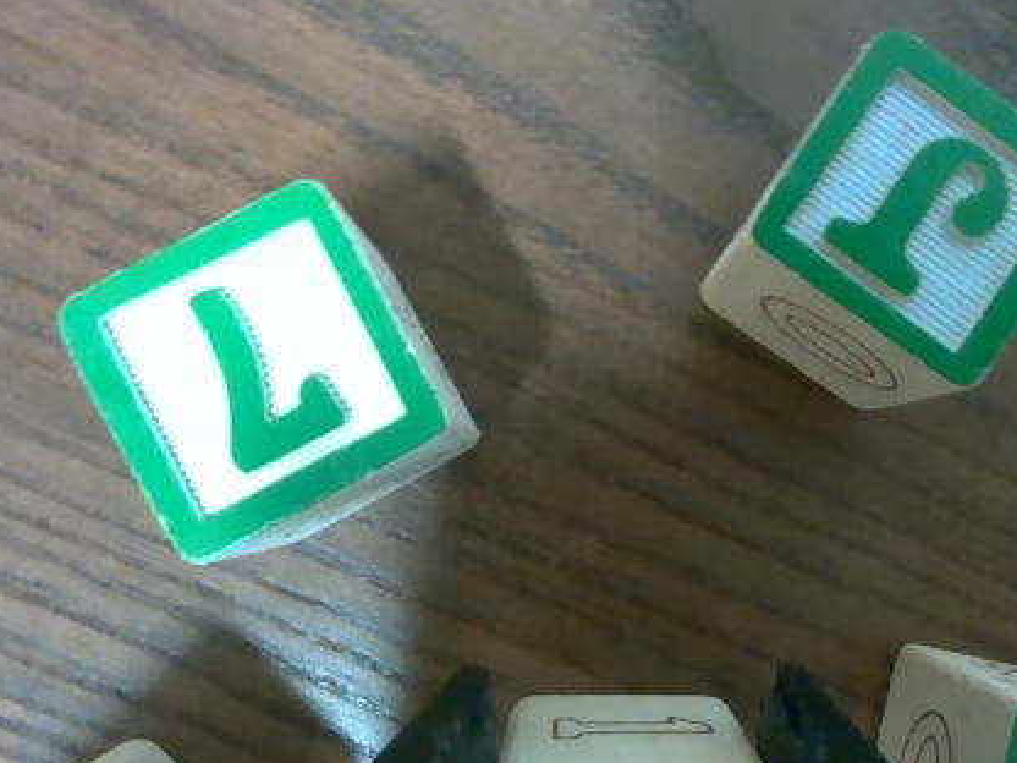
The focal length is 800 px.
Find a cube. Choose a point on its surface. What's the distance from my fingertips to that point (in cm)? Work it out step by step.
Where the fingertips would meet: at (611, 714), depth ≈ 9.5 cm
Cube: at (888, 260), depth ≈ 8.4 cm
Ahead = object depth - fingertip depth = 8.4 - 9.5 = -1.1 cm
Right of the fingertips ≈ 3.0 cm
Down from the fingertips ≈ -5.2 cm
Straight-line distance = √(ahead² + right² + down²) = √((-1.1)² + 3.0² + (-5.2)²) = 6.1 cm
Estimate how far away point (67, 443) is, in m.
0.106
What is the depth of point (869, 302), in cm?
8.4
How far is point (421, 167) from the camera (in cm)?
11.1
